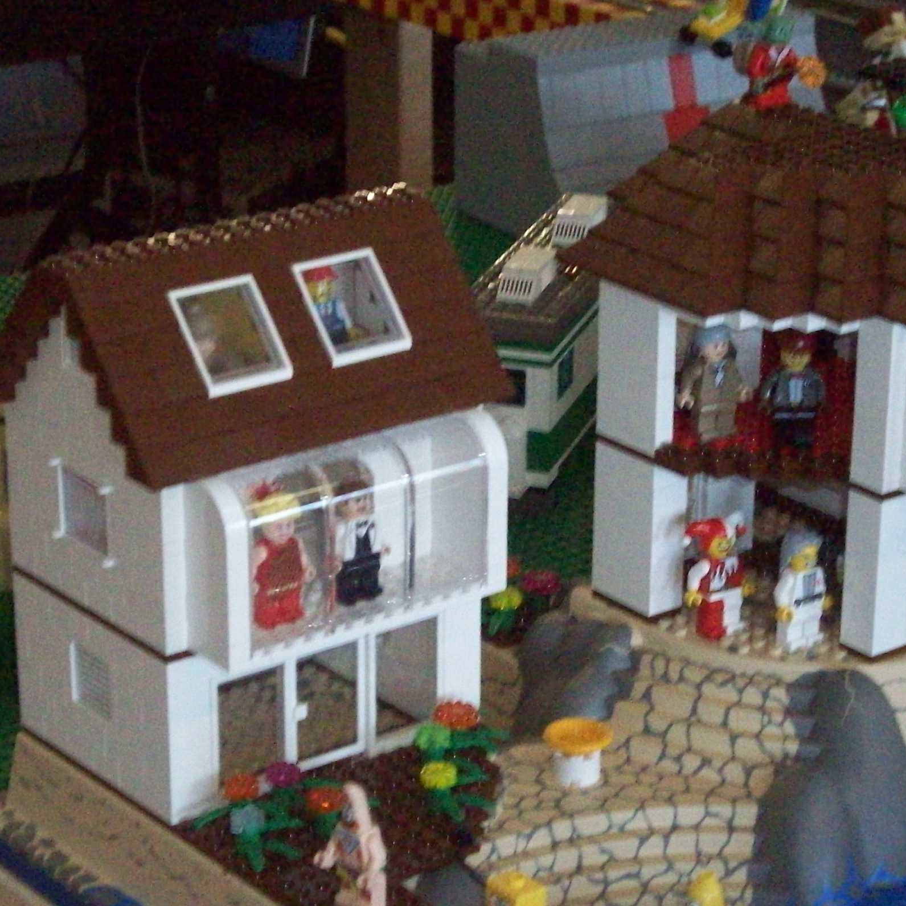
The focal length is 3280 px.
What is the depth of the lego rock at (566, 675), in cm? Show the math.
Edges: (541, 617), (541, 734)
Physical span ≈ 4.2 cm
Span in pixels = 734 - 617 = 117 px
Depth = focal length · physical span / span in pixels = 3280 · 4.2 / 117 = 117.7 cm
